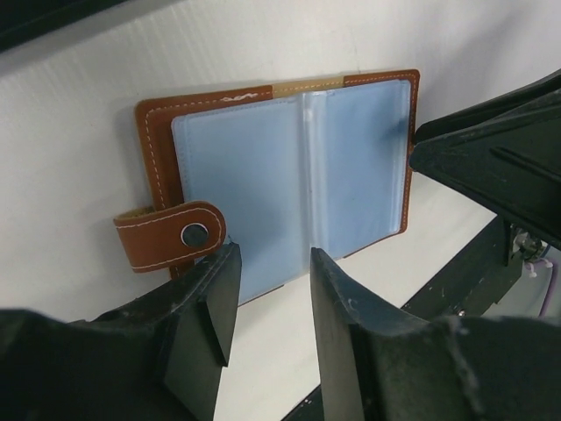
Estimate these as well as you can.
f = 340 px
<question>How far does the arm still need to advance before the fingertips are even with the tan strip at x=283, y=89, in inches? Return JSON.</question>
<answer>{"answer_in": 2.2}</answer>
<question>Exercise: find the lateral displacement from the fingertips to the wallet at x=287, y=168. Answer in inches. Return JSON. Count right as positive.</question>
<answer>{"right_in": 0.2}</answer>
